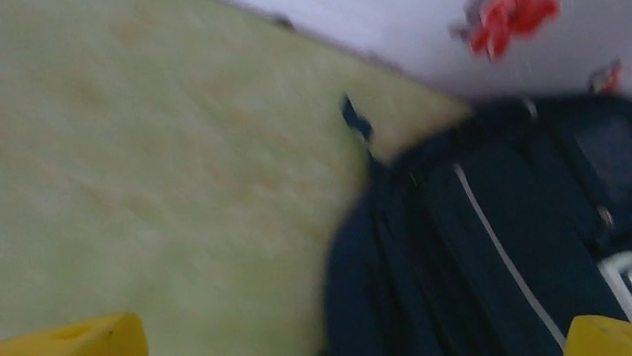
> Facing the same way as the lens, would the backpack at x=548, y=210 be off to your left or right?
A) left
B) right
B) right
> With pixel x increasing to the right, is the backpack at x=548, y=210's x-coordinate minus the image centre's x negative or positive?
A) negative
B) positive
B) positive
